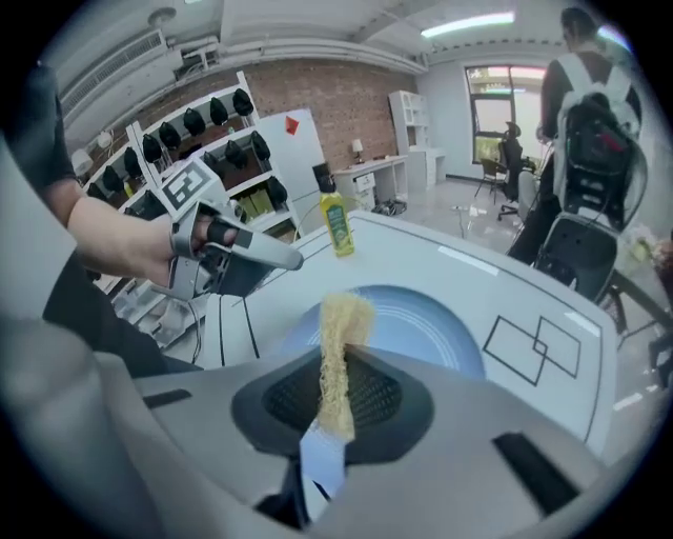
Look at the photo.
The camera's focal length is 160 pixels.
What's the length of the vector from the sponge located at (339, 348) to the plate located at (431, 327)? Answer: 164 millimeters.
I want to know how far the sponge located at (339, 348) is from the camera. Answer: 93 millimeters.
What is the direct line distance between pixel (355, 348) and pixel (360, 191)? Answer: 2210 millimeters.
